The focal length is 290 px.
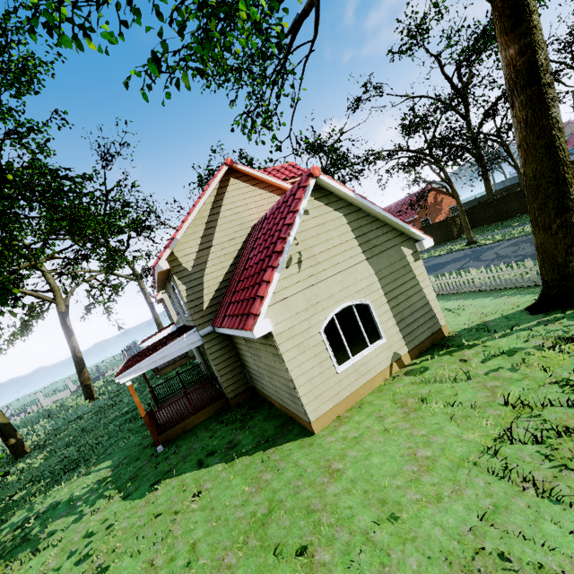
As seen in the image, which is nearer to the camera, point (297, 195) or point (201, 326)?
point (297, 195)

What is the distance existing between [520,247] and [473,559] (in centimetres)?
1921

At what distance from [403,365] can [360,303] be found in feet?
8.16

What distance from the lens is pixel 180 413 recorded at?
40.6 feet

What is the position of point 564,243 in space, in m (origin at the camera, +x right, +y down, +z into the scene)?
(7.86, -1.23, 8.12)

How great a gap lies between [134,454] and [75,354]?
19273 millimetres

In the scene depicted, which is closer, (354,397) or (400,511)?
(400,511)

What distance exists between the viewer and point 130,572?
5.76 m

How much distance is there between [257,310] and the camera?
276 inches

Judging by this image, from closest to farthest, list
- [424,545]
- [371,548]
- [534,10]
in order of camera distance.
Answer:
[424,545]
[371,548]
[534,10]

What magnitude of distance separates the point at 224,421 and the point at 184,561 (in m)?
5.18

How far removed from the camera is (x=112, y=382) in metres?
30.9

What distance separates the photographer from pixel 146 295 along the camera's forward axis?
48.2m

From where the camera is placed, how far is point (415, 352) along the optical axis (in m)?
9.32

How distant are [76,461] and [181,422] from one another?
20.1 ft

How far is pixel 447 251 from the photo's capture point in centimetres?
2634

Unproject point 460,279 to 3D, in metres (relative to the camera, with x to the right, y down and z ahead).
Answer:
(8.23, -0.36, 13.62)

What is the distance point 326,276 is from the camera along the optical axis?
822 centimetres

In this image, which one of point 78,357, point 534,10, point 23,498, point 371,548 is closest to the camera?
point 371,548

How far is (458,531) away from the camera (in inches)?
159

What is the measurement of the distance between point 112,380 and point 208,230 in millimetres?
29631

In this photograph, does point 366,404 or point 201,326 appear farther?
point 201,326

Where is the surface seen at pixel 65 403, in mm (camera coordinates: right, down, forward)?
(-23302, 12242, 30250)
